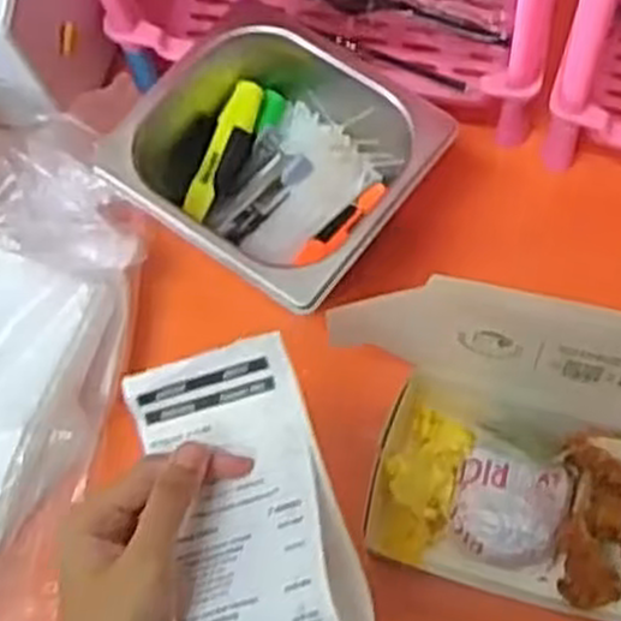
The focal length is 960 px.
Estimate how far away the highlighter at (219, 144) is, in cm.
64.8
